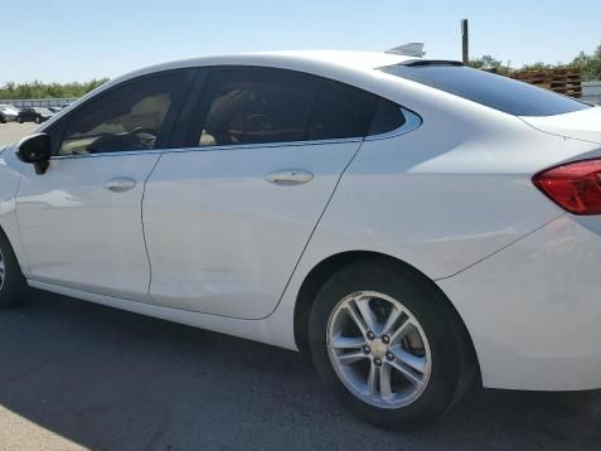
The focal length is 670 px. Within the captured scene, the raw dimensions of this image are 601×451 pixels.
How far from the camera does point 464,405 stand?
3.09 meters

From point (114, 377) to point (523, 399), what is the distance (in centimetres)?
211

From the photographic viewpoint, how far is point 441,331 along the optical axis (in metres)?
2.60

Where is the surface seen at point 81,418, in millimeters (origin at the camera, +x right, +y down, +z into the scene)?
(-1026, 906, 3220)

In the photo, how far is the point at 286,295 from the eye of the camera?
3045 millimetres

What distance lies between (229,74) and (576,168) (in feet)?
6.00

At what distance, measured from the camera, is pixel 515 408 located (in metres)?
3.04

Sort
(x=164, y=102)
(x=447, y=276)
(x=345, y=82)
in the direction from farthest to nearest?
1. (x=164, y=102)
2. (x=345, y=82)
3. (x=447, y=276)

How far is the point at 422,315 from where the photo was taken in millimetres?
2632

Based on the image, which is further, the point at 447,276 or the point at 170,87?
the point at 170,87

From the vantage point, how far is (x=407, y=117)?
275 cm

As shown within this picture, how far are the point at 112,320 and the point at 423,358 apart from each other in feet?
8.21

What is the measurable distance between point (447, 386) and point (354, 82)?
1.35 metres

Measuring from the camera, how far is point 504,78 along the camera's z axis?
3.45 metres

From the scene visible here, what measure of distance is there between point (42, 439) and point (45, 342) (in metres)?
1.23

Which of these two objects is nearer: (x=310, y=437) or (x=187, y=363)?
(x=310, y=437)

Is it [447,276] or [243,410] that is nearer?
[447,276]

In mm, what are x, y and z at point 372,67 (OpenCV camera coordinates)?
(330, -726, 3049)

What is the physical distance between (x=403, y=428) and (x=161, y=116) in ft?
6.67

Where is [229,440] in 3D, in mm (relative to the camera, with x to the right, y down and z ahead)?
(-304, 929, 2941)

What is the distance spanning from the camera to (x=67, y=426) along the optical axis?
10.4ft

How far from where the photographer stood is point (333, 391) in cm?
305

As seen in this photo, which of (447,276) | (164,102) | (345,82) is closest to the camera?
(447,276)
